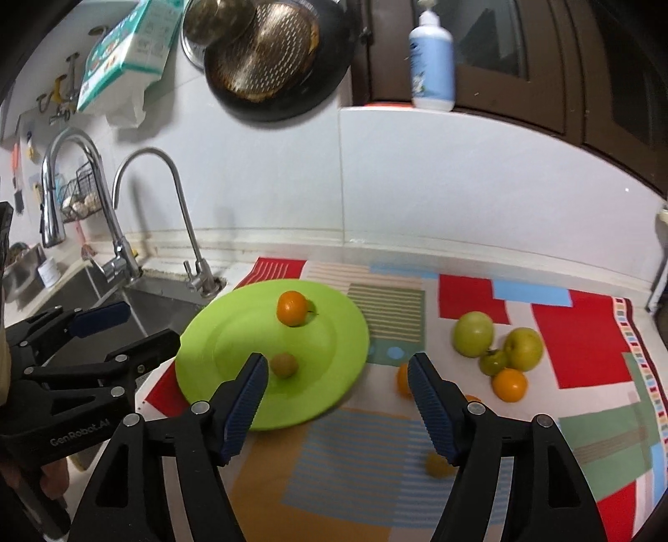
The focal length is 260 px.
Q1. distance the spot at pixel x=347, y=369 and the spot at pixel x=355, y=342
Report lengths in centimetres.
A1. 3.5 cm

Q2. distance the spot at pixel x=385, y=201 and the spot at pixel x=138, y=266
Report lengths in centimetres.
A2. 56.8 cm

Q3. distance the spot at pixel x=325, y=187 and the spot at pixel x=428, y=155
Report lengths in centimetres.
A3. 15.5 cm

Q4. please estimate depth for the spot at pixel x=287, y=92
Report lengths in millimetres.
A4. 250 mm

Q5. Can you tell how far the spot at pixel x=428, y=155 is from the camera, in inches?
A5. 11.5 in

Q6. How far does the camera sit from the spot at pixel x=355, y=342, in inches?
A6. 10.3 in

